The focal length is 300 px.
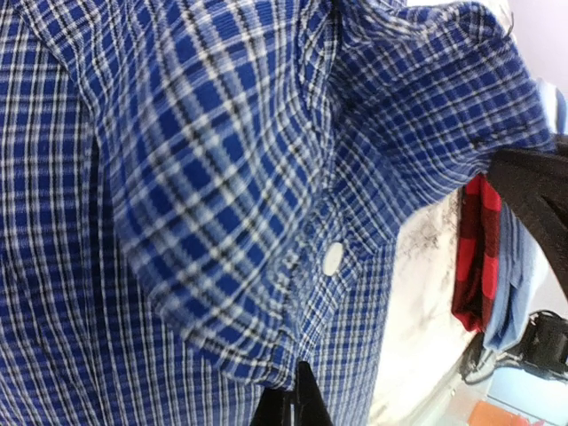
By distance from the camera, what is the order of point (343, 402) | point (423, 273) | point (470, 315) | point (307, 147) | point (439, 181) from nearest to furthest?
point (307, 147), point (439, 181), point (343, 402), point (423, 273), point (470, 315)

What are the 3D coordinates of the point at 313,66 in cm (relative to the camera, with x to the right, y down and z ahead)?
(0.6, -3.9, 7.0)

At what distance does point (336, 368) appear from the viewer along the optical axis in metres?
0.135

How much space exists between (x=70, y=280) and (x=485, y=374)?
0.693 metres

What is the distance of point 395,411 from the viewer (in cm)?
22.2

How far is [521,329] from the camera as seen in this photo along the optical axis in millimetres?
189

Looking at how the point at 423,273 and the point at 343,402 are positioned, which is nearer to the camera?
the point at 343,402

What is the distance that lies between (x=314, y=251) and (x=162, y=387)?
7.6 cm

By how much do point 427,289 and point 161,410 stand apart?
0.187 m

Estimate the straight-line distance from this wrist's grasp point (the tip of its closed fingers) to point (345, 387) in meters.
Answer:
0.066

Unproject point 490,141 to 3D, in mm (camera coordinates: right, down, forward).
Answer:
(63, -24, 77)

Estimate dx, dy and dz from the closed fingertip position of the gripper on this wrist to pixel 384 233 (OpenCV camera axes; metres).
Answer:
(0.039, -0.047, 0.029)

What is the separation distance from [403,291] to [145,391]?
15.7cm

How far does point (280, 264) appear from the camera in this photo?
0.072 m

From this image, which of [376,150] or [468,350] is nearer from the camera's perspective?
[376,150]

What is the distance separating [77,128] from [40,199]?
0.022m

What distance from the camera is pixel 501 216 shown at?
0.183 m

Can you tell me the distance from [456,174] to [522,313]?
186mm

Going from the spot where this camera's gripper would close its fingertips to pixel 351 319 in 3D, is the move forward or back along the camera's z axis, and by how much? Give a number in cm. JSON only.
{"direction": "forward", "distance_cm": 4.2}

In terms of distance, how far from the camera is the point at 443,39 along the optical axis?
65mm

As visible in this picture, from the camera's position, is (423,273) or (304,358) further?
(423,273)

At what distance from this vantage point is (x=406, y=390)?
0.728ft

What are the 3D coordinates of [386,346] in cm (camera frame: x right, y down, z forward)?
(6.5, 8.5, 18.1)

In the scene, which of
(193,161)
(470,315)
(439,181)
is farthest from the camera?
(470,315)

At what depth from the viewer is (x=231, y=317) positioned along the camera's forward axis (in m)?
0.057

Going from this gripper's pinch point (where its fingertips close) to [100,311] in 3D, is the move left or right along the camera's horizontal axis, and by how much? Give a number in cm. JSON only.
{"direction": "left", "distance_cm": 5.9}

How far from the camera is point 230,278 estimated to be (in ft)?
0.183
